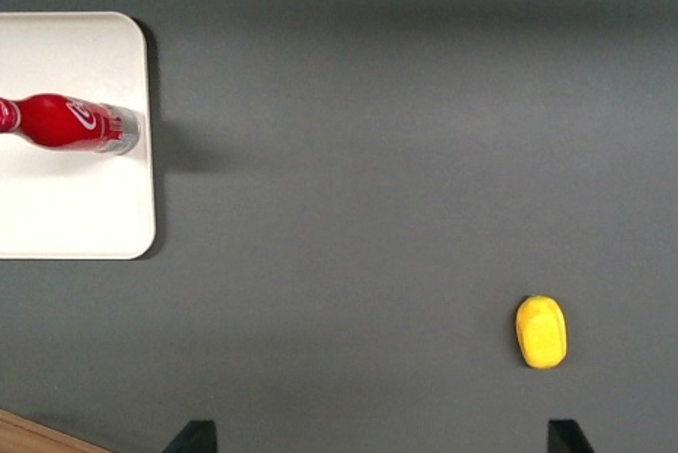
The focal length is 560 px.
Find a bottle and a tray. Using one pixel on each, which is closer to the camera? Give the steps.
Bottle: at (57, 121), depth ≈ 49.2 cm
Tray: at (18, 200), depth ≈ 62.6 cm
Depths: 49.2 < 62.6
Closer to the camera: bottle
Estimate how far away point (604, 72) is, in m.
0.599
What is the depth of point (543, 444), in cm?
64.9
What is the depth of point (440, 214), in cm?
62.0
